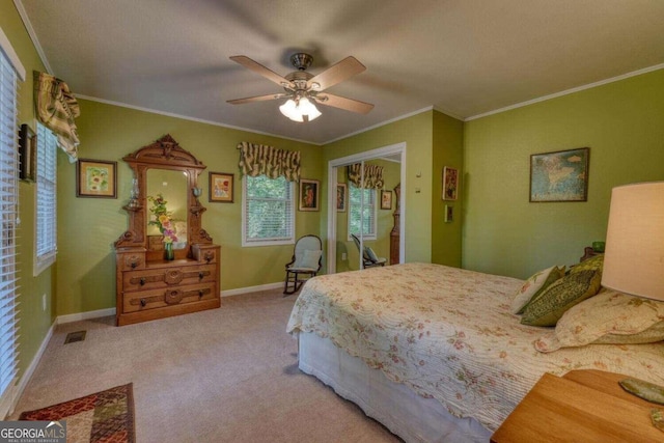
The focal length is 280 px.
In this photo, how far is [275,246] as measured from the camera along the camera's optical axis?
15.6ft

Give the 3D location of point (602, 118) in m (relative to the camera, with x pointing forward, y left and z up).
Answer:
(2.73, -2.61, 0.99)

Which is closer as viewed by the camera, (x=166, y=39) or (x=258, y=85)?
(x=166, y=39)

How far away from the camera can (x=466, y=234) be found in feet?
12.5

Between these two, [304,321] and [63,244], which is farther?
[63,244]

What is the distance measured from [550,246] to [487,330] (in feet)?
7.80

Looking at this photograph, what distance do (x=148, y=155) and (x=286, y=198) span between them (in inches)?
81.6

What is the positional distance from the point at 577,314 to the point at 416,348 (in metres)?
0.71

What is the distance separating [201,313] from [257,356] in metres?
1.40

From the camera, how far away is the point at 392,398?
1.61 m

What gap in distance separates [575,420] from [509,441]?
217 mm

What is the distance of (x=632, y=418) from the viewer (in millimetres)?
742

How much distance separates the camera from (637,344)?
1123mm

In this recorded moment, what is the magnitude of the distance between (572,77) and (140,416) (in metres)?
4.37

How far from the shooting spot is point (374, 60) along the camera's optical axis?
7.88 feet

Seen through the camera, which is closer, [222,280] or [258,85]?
[258,85]

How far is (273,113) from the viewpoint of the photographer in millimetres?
3680

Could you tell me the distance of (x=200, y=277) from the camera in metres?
3.60

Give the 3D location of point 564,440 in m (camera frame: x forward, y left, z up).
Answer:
(0.68, -0.56, -0.53)

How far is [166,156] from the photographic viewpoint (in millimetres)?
3742

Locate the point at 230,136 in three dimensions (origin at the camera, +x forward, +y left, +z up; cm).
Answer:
(429, 154, 129)

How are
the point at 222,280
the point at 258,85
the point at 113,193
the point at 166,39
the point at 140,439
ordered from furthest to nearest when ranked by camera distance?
the point at 222,280 → the point at 113,193 → the point at 258,85 → the point at 166,39 → the point at 140,439

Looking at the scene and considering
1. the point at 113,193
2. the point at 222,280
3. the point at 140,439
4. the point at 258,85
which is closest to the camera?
the point at 140,439
